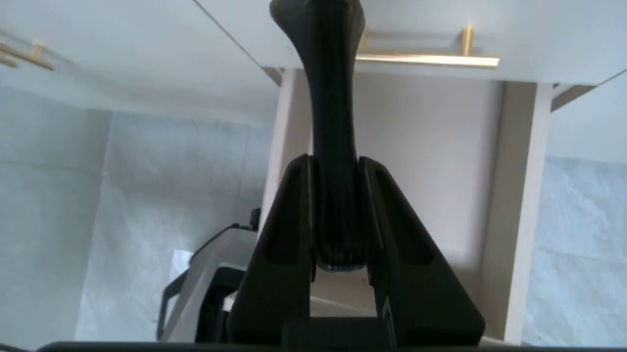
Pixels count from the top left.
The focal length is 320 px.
How far apart, point to point, are point 421,190 and point 559,74 (centimetres)? Tell me briefly. Answer: About 29.5 cm.
Which would the camera see as farther away: point 502,212 or point 146,212? Tell me briefly. Answer: Probably point 146,212.
Tell me the distance from the camera to point 559,74. Give it in centimetres. Tell me briefly. Answer: Approximately 31.1 cm.
What is the distance between the camera and point 247,214 (centimetres)? Tell me briefly. Answer: Depth: 106.9 cm.
checking depth order, point 421,190 or point 202,218 nearer the camera? Tell me briefly. Answer: Point 421,190 sits closer.
Estimate how far from the lens point 56,185 is. Give it in centimetres. Tell me briefly. Answer: Roughly 100.2 cm.
